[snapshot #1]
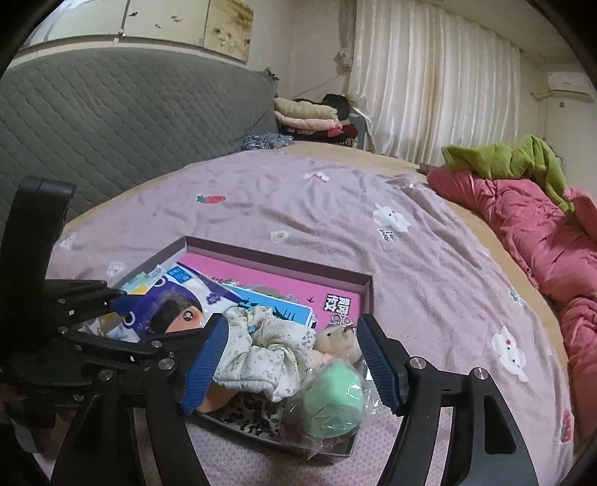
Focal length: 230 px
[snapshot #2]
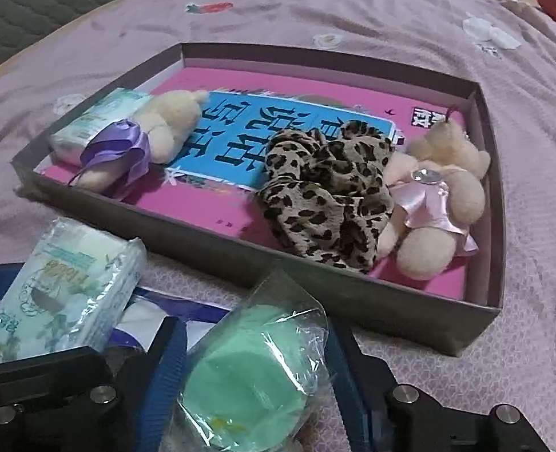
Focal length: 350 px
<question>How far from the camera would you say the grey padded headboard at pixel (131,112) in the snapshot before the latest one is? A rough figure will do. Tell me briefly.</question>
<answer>I'd say 52cm.</answer>
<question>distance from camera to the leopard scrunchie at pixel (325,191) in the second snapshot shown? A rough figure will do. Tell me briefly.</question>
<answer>I'd estimate 14cm.</answer>
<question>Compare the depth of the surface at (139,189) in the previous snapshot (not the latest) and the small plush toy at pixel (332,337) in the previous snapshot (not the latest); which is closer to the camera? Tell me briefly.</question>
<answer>The small plush toy at pixel (332,337) in the previous snapshot (not the latest), it seems.</answer>
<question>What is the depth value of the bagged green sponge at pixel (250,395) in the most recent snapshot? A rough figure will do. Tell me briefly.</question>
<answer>Estimated at 10cm.</answer>
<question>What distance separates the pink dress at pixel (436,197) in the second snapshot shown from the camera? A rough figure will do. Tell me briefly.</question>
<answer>15cm from the camera.</answer>
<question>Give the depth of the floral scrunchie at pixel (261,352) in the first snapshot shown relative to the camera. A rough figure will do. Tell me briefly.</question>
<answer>It's roughly 13cm from the lens.</answer>
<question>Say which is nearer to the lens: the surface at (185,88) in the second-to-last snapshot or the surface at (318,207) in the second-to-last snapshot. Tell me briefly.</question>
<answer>The surface at (318,207) in the second-to-last snapshot, by the look of it.</answer>
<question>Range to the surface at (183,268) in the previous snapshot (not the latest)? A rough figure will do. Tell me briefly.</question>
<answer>It's roughly 20cm from the lens.</answer>
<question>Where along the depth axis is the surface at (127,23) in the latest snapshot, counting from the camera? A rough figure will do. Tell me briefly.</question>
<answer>Roughly 46cm from the viewpoint.</answer>
